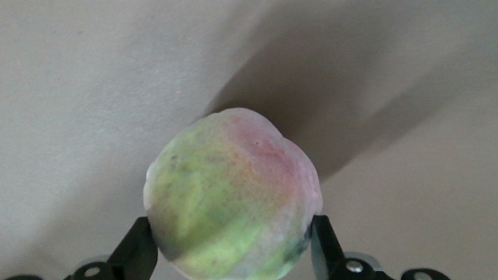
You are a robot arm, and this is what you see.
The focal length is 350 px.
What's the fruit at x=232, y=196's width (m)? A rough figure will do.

Around 0.07 m

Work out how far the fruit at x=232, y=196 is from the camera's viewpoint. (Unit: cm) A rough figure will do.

Around 13 cm

